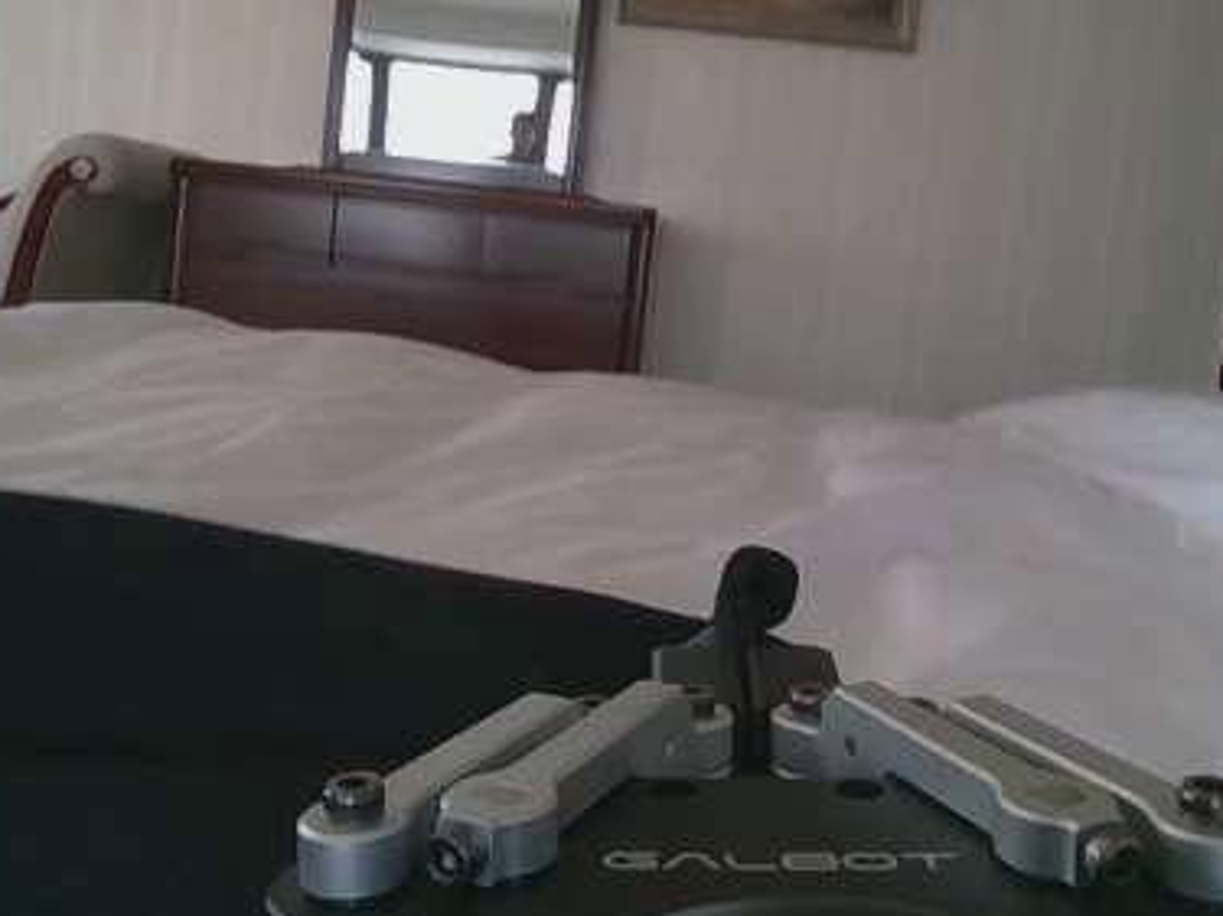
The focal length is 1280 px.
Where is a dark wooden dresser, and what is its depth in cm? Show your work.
Position in the image: (533, 281)
Endpoints: (173, 243), (646, 291)
Span in pixels = sqrt((646 - 173)^2 + (291 - 243)^2) = 475 px
True span ≈ 114.2 cm
Depth = focal length * true span / span in pixels = 1280 * 114.2 / 475 = 307.7 cm
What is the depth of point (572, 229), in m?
3.026
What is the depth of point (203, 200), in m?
3.050
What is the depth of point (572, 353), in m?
3.056
